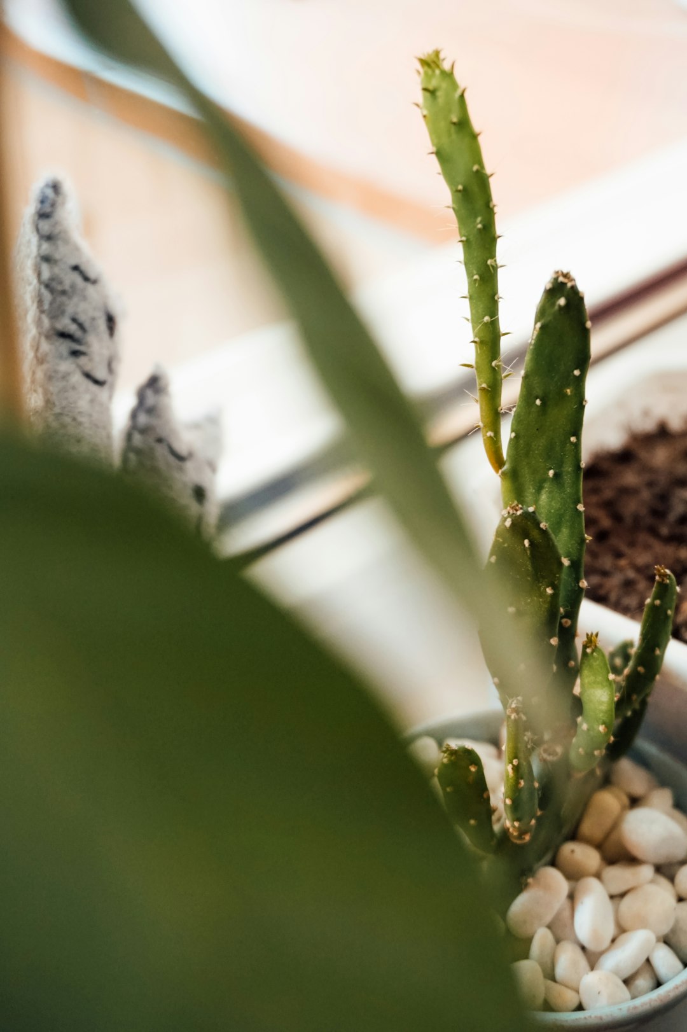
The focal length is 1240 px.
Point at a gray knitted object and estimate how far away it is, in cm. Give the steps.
Location: (66, 327)
Endpoints: (46, 181), (83, 451)
Size in the image = sqrt((83 - 46)**2 + (451 - 181)**2) = 273 px
Physical size ~ 8.2 cm
Distance from the camera = focal length * physical size / size in the image = 1240 * 8.2 / 273 = 37.2 cm
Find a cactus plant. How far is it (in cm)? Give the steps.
Location: (537, 541)
Endpoints: (439, 58), (569, 832)
Size in the image = sqrt((569 - 439)**2 + (832 - 58)**2) = 785 px
Physical size ~ 20.9 cm
Distance from the camera = focal length * physical size / size in the image = 1240 * 20.9 / 785 = 33.0 cm
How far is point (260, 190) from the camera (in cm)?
23.4
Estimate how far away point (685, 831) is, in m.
0.419
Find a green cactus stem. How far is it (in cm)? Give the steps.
Location: (471, 233)
Endpoints: (437, 51), (499, 469)
Size in the image = sqrt((499 - 437)**2 + (469 - 51)**2) = 423 px
Physical size ~ 9.9 cm
Distance from the camera = focal length * physical size / size in the image = 1240 * 9.9 / 423 = 29.0 cm
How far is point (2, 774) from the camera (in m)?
0.154
